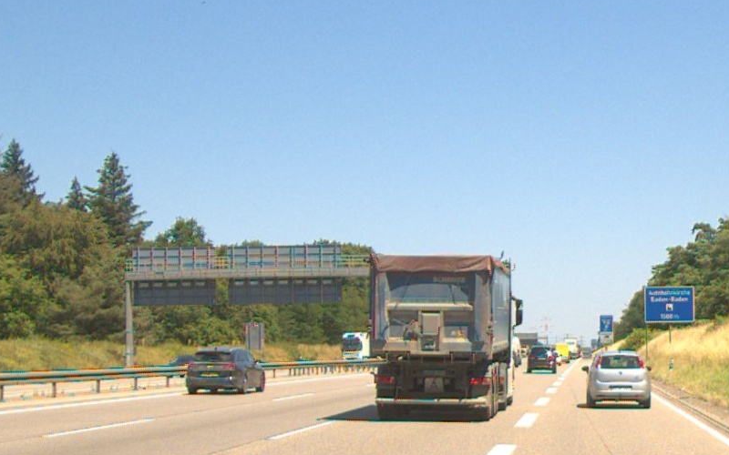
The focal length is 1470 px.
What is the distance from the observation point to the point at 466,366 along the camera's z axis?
30020 millimetres

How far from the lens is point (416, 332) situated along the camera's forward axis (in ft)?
95.9

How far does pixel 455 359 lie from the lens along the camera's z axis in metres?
30.8

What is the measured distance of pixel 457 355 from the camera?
29.2 meters

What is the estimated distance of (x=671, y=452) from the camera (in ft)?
69.6

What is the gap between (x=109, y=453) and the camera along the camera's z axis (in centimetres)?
2113

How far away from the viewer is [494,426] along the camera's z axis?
28.5 metres

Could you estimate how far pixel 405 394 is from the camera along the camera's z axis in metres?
30.4
